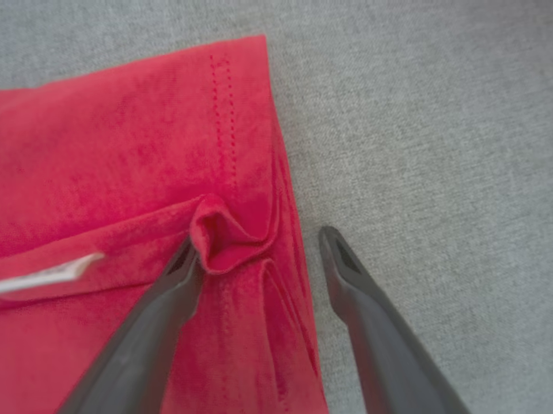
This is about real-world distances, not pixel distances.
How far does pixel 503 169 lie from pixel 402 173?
1.44 inches

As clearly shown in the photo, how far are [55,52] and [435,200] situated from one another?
15.4cm

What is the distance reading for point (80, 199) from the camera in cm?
10.1

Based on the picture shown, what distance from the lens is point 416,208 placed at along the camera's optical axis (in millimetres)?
101

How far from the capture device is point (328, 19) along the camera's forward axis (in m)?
0.110

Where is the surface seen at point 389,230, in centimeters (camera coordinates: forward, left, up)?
(10.0, -4.0, -0.8)

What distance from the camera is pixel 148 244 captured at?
0.325ft

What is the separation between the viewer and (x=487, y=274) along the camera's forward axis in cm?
10.0

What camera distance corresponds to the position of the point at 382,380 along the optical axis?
0.059 metres

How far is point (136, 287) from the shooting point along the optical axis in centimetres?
9.8

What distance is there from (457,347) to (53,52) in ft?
0.618

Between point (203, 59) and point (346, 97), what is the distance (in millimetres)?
52

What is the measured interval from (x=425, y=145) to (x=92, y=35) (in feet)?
0.433

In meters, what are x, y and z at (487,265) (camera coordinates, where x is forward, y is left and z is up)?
(0.100, -0.076, -0.021)

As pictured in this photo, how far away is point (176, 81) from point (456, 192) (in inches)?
4.19

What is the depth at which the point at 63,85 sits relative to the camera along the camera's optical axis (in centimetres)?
10.5

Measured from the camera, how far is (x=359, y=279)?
0.266 ft

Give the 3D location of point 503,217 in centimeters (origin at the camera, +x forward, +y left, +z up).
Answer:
(10.1, -8.1, -0.4)
